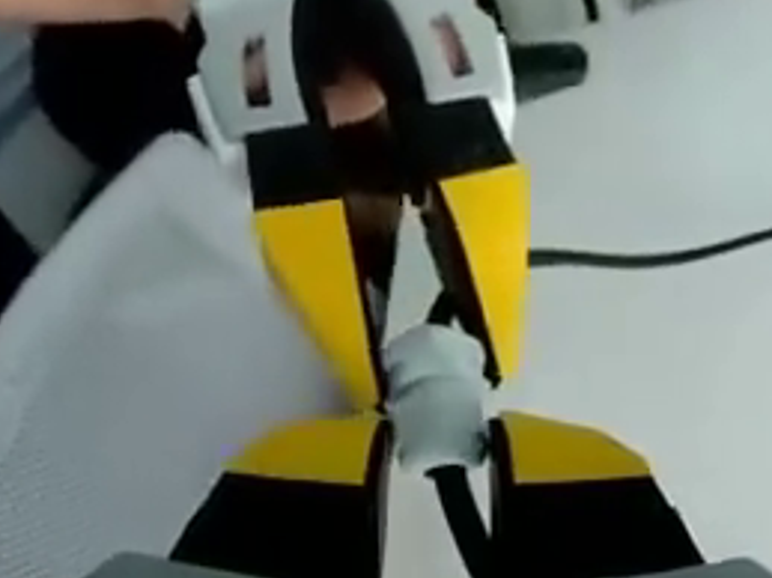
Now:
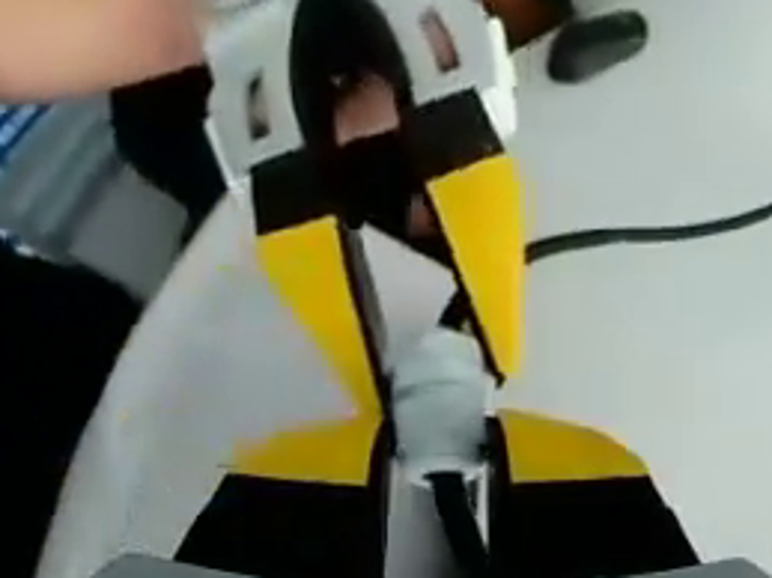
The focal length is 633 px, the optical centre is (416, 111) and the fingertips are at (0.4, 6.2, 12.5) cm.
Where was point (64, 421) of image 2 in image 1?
out of view
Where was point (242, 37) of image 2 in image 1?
[240, 0]
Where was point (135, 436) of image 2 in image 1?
[21, 386]
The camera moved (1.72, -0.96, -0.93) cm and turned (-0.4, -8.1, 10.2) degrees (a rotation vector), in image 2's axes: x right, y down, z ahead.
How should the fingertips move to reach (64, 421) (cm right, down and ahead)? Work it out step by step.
Match in image 1: out of view, so can't triangulate
Estimated depth ~ 26.5 cm
Right of the camera ~ -18.5 cm
Down from the camera ~ 16.3 cm
Offset = (right, down, depth) - fingertips = (-18.5, 16.3, 26.5) - (0.4, 6.2, 12.5) = (-18.9, 10.1, 14.0) cm
Between the fingers? no
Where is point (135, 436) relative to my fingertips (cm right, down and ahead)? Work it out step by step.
Match in image 1: (21, 386)
Lens distortion: too large to triangulate
Estimated depth ~ 26.8 cm
Right of the camera ~ -14.3 cm
Down from the camera ~ 16.6 cm
Offset = (right, down, depth) - fingertips = (-14.3, 16.6, 26.8) - (0.4, 6.2, 12.5) = (-14.7, 10.4, 14.3) cm
Between the fingers? no
